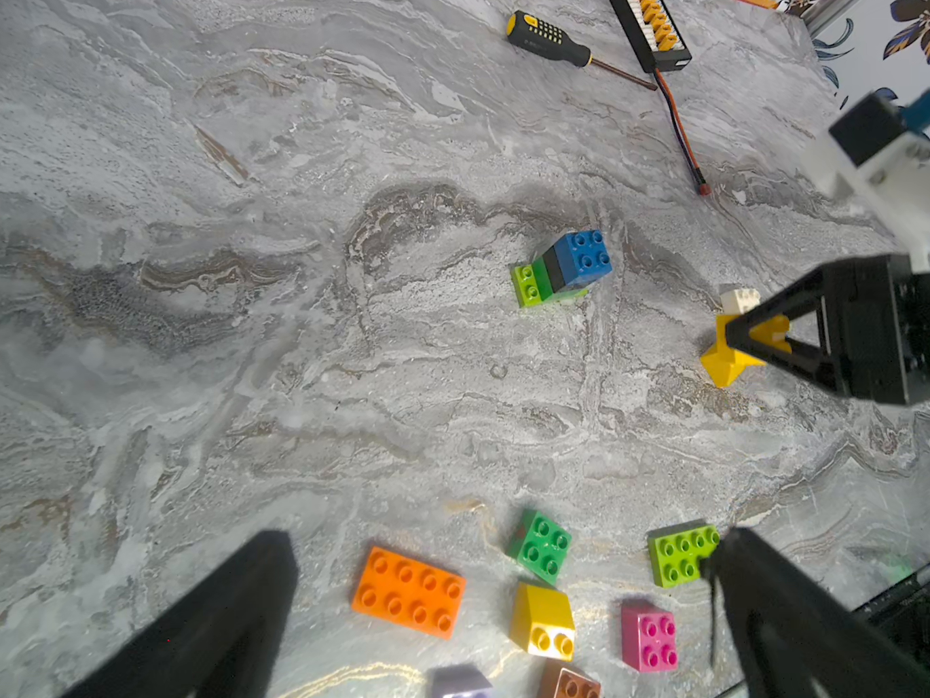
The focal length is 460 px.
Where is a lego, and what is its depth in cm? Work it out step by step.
Position in the image: (406, 593)
Endpoints: (361, 577), (459, 608)
Size in the image = √((459 − 361)² + (608 − 577)²) = 103 px
Real size ≈ 6.2 cm
Distance from the camera = focal length × real size ÷ size in the image = 460 × 6.2 ÷ 103 = 27.7 cm
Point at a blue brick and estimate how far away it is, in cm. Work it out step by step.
Position in the image: (579, 250)
Endpoints: (559, 265), (607, 252)
Size in the image = √((607 − 559)² + (265 − 252)²) = 50 px
Real size ≈ 3.9 cm
Distance from the camera = focal length × real size ÷ size in the image = 460 × 3.9 ÷ 50 = 35.9 cm
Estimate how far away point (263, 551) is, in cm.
8.6
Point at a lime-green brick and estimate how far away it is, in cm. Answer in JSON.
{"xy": [678, 550], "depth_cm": 35.3}
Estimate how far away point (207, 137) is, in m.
0.316
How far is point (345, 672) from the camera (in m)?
0.259
